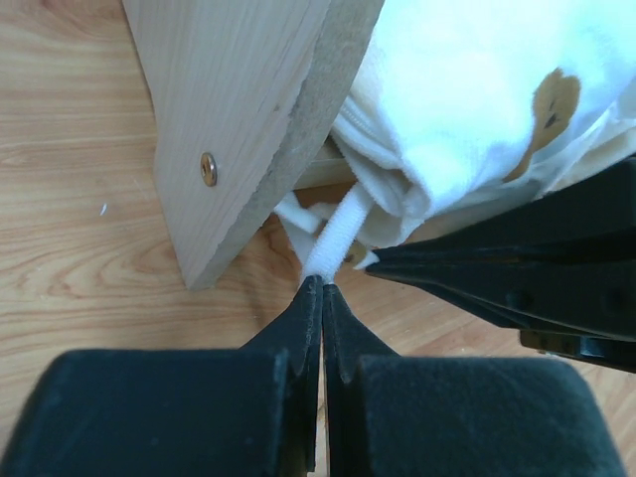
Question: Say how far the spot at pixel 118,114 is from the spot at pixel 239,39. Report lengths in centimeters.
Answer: Approx. 16.9 cm.

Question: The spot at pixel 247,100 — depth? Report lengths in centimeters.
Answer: Approx. 10.1 cm.

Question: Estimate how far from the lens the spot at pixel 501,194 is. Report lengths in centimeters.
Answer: Approx. 15.3 cm.

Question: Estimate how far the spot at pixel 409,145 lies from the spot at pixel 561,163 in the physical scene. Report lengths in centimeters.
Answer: Approx. 9.0 cm.

